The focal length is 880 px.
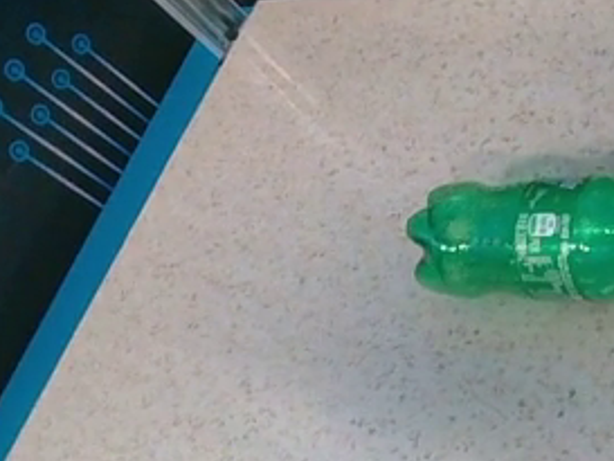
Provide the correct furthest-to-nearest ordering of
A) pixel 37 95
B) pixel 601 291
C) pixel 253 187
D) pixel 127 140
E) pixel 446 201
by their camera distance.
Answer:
pixel 127 140
pixel 37 95
pixel 253 187
pixel 446 201
pixel 601 291

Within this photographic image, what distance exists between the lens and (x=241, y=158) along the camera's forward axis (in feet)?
2.287

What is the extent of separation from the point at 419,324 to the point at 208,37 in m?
0.445

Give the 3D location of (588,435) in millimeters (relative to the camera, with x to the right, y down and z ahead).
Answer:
(132, 96, 411)

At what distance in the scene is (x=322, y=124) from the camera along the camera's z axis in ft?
2.148

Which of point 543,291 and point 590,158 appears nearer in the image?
point 543,291

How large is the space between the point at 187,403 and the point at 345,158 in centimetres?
20.1

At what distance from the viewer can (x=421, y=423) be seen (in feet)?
1.544

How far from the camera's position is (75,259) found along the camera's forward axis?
79.3cm

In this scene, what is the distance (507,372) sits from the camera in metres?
0.456

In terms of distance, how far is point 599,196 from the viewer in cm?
40.6

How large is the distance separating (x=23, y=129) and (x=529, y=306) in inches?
18.67

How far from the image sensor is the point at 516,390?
1.465 feet

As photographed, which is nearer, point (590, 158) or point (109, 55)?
point (590, 158)

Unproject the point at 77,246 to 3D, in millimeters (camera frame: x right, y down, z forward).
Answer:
(-209, 15, 798)

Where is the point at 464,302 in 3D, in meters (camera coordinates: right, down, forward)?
(0.088, 0.041, 0.495)

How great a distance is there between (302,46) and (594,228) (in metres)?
0.379

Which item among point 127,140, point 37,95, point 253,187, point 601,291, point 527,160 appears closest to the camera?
point 601,291

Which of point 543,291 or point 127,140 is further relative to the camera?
point 127,140

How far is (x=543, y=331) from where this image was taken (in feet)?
1.492

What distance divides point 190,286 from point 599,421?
33.6cm

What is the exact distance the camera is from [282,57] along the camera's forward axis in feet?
2.410

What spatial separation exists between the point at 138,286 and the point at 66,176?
0.482 feet
